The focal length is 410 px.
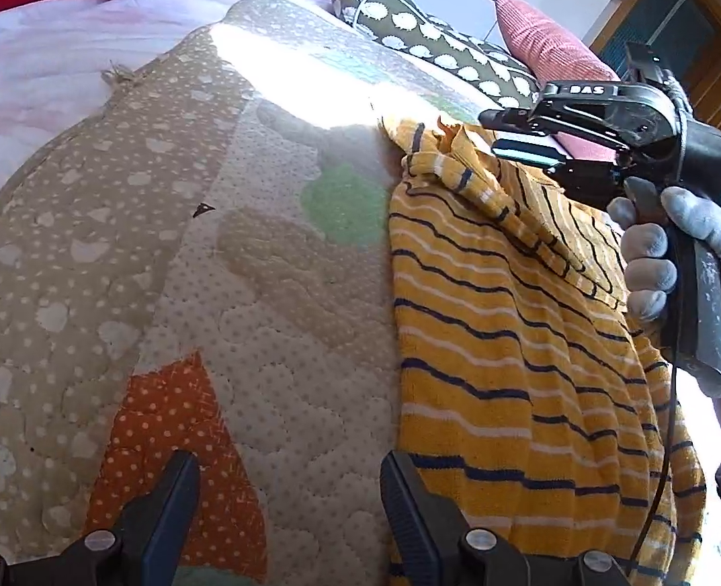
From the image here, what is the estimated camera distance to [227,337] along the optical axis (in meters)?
0.15

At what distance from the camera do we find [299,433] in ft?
0.46

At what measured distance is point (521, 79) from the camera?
0.67 meters

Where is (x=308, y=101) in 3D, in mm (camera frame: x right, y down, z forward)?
(-40, -170, 337)

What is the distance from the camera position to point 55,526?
9.3 cm

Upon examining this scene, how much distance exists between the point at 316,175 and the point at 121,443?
0.21m

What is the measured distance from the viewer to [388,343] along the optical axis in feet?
0.62

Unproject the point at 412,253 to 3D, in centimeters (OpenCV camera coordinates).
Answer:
(3.0, -2.3, 24.1)

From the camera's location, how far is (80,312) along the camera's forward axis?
0.12m

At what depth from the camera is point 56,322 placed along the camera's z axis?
0.12 metres

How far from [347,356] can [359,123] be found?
0.26 metres

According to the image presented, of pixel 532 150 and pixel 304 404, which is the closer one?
pixel 304 404

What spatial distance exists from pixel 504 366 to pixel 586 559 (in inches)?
5.69

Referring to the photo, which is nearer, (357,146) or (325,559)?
(325,559)

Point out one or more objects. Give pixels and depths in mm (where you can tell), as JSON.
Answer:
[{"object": "beige quilted mat", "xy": [78, 316], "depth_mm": 123}, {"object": "wooden door", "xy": [710, 54]}, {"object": "pink cushion", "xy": [549, 33]}, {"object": "small yellow sweater", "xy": [509, 356], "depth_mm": 212}]

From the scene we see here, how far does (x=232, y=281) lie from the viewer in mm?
164

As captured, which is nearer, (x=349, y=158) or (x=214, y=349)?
(x=214, y=349)

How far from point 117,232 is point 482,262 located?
218mm
